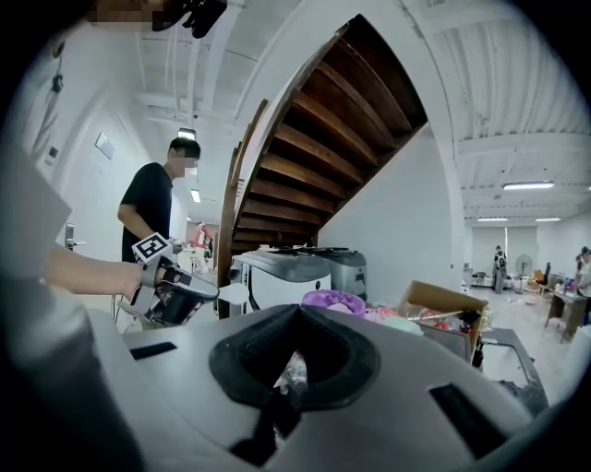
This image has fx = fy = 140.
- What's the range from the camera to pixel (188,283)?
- 0.206 meters
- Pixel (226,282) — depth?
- 1.579 meters
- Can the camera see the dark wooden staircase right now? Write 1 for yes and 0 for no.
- 1
